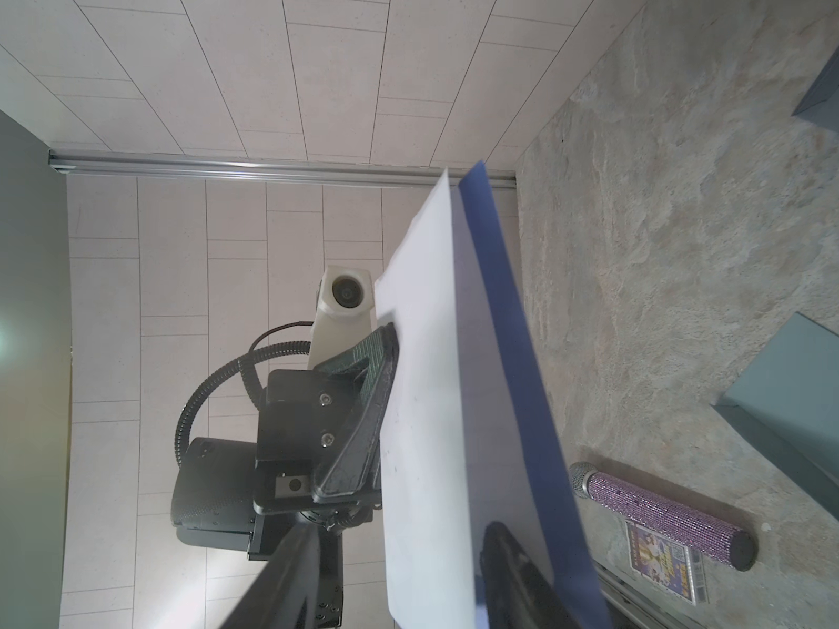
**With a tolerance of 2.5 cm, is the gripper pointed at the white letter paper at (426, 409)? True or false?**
true

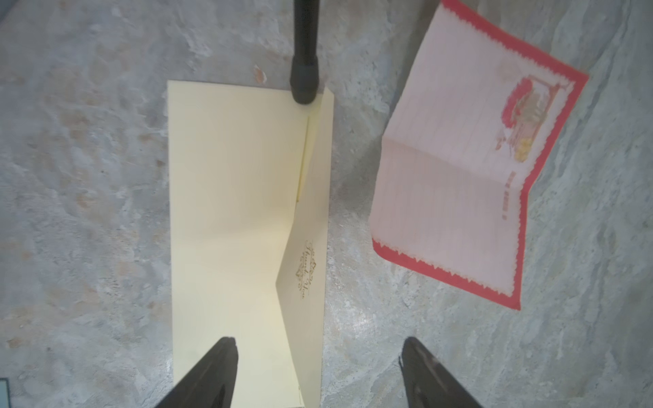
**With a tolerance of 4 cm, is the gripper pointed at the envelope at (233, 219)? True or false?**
false

